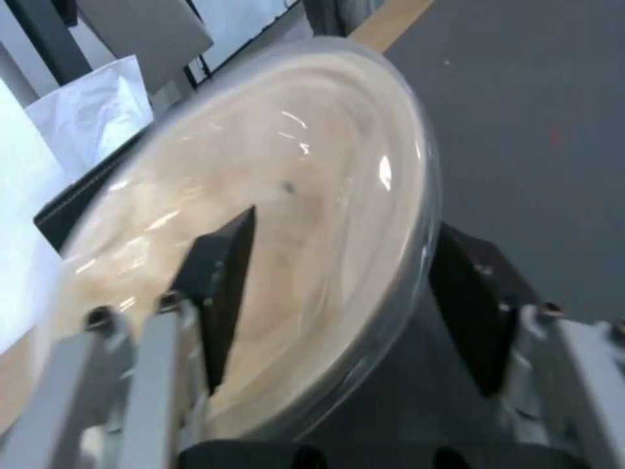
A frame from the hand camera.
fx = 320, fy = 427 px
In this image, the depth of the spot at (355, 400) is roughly 13 cm.
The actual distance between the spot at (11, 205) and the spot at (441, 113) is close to 57 cm.
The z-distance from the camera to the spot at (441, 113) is 25 cm.
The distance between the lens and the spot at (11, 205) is 44 cm.
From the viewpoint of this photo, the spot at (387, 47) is 46 cm away.
